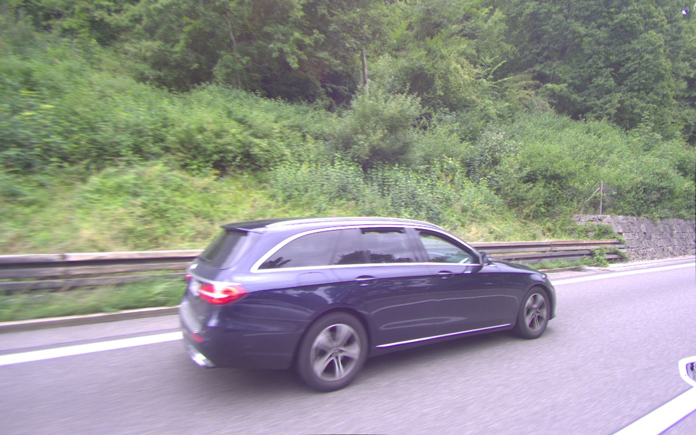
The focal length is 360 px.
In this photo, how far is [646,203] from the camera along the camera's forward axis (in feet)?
53.1

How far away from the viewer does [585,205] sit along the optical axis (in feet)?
46.8

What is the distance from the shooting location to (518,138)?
53.3 ft

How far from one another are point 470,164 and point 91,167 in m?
14.2

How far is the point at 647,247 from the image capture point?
14.9 m

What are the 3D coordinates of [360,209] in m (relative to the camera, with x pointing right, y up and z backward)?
(0.32, 0.32, -11.03)

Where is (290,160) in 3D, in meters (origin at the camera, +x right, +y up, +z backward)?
(-1.94, 1.88, -11.62)

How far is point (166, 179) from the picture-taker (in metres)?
8.60

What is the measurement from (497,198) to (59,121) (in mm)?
14307

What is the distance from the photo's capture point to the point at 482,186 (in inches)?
547

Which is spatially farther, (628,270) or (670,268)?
(670,268)

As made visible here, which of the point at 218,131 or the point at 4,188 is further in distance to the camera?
the point at 218,131

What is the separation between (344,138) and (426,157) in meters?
3.56

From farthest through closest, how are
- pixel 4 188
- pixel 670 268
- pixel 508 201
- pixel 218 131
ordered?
pixel 508 201, pixel 670 268, pixel 218 131, pixel 4 188

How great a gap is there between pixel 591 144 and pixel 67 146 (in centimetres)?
2079

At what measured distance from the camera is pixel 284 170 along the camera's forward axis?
10700 millimetres

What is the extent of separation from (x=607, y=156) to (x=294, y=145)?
46.5ft

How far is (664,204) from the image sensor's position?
1747 centimetres

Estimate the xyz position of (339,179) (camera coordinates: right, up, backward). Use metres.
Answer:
(-0.37, 1.27, -11.73)

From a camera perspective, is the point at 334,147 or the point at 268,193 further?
the point at 334,147

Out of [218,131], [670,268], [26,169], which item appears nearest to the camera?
[26,169]

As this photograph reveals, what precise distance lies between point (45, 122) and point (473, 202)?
12612 mm

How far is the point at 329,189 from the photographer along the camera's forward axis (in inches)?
440
